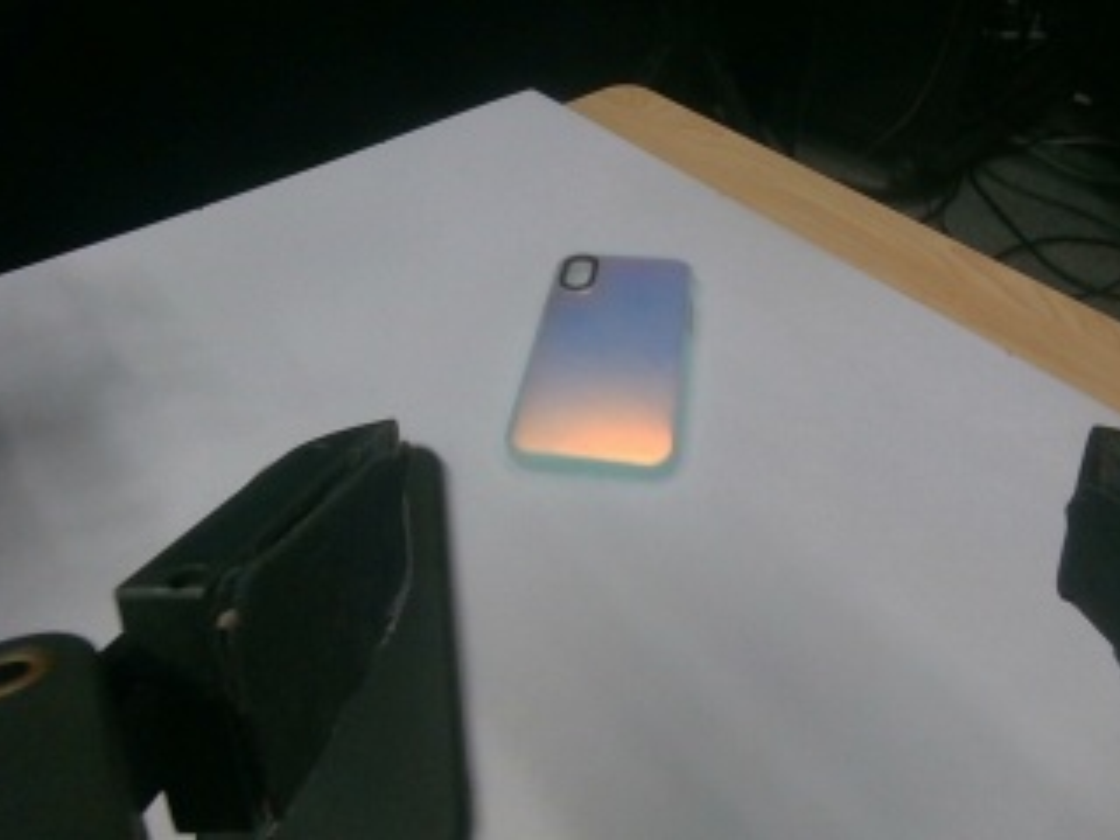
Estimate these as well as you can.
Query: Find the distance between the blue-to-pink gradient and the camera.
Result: 14.4 inches.
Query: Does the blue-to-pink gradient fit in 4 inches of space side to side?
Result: Yes.
